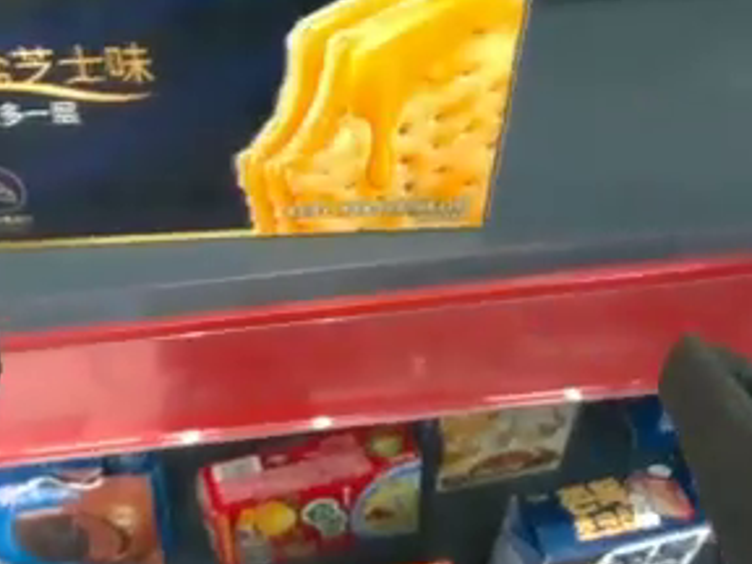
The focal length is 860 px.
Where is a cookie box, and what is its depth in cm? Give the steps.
Pixel: (317, 494)
Edge pixels: (205, 519), (419, 471)
Apparent span = √((419 − 205)² + (519 − 471)²) = 219 px
Actual span ≈ 14.6 cm
Depth = focal length × actual span ÷ apparent span = 860 × 14.6 ÷ 219 = 57.3 cm
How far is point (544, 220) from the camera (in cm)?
25.0
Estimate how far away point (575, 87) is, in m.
0.292
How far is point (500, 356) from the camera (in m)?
0.251
